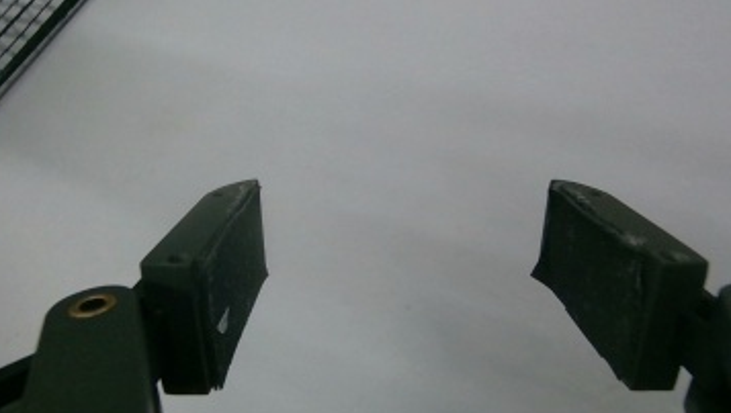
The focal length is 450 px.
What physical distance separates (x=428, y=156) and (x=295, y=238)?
2.43 inches

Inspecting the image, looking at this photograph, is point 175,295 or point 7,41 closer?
point 175,295

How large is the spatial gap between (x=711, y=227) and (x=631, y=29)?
0.309ft

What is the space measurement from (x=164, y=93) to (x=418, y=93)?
132 millimetres

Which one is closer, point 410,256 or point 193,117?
point 410,256

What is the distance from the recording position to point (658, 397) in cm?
12.3

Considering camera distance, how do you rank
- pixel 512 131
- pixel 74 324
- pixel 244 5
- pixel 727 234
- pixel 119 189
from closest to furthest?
1. pixel 74 324
2. pixel 727 234
3. pixel 512 131
4. pixel 119 189
5. pixel 244 5

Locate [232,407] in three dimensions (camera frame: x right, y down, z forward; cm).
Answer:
(-4.4, 6.6, 14.9)

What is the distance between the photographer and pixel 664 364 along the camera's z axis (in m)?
0.070

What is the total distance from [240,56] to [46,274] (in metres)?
0.134

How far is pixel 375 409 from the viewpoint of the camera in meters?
0.139

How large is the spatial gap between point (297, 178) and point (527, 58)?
11.2 centimetres

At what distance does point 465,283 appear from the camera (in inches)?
5.92

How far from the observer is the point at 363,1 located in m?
0.231

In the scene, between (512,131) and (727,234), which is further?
(512,131)

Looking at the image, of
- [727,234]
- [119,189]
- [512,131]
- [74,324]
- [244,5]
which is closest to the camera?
[74,324]

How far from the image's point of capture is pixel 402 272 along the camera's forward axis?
0.157m

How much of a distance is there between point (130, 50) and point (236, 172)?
0.406 ft

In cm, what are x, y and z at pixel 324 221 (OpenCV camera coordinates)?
(-1.6, 0.6, 17.4)

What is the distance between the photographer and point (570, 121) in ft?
0.559

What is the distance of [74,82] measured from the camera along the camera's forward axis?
0.251 metres

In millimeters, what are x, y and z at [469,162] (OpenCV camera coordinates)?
(41, -17, 172)

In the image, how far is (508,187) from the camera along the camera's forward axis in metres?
0.163
